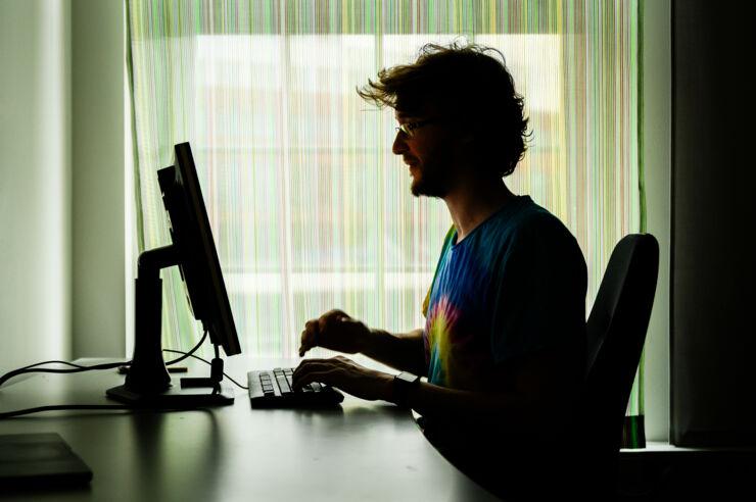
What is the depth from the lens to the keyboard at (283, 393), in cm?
129.0
